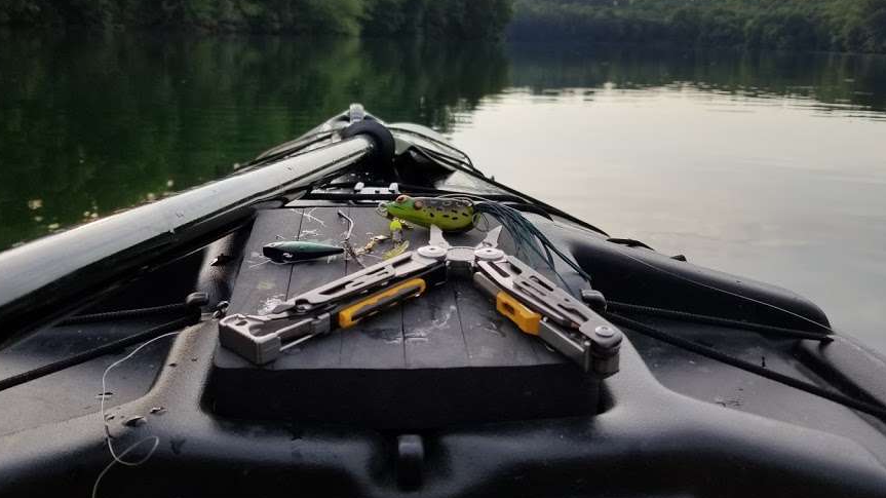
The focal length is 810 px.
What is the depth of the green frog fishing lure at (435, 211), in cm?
50.4
